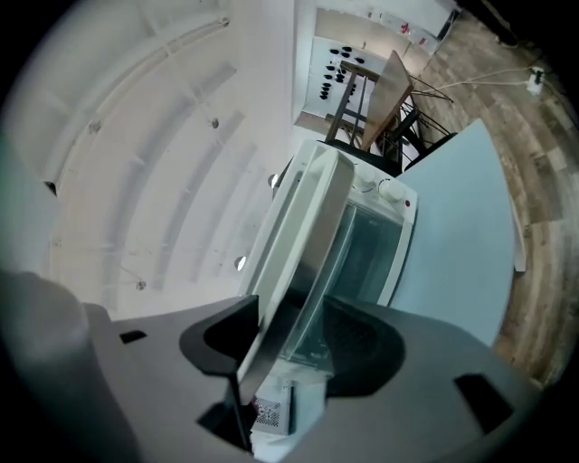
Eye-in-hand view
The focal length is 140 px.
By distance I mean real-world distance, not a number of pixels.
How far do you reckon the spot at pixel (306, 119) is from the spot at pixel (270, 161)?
The direct distance between the spot at pixel (306, 119) and the spot at pixel (270, 161) works out to 2.35 meters.
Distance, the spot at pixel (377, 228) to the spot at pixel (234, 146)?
Taking depth into account, the spot at pixel (377, 228) and the spot at pixel (234, 146) are 4.72 meters apart.
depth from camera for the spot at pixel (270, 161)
The camera is separated from the spot at pixel (270, 161) by 5.62 meters.
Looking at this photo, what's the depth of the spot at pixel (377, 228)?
Seen from the camera, the spot at pixel (377, 228) lies at a depth of 0.26 meters.
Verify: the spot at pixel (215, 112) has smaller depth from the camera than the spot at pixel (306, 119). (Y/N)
Y
